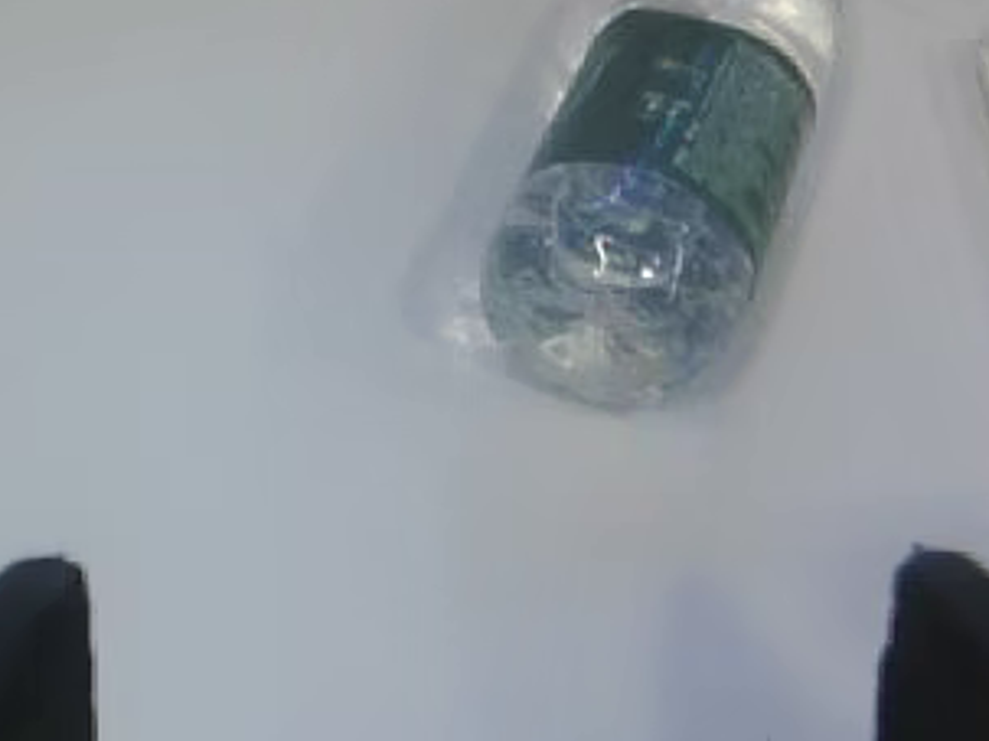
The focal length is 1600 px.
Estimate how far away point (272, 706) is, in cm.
34.8
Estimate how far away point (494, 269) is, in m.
0.370
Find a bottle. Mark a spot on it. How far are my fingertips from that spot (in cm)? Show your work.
Where the fingertips would meet: pixel (484, 670), depth ≈ 12.0 cm
Bottle: pixel (625, 266), depth ≈ 35.1 cm
Forward = object depth - fingertip depth = 35.1 - 12.0 = 23.1 cm
Right of the fingertips ≈ 3.5 cm
Down from the fingertips ≈ -2.8 cm
Total distance = sqrt(forward^2 + right^2 + down^2) = sqrt(23.1^2 + 3.5^2 + (-2.8)^2) = 23.5 cm
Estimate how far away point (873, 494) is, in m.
0.378
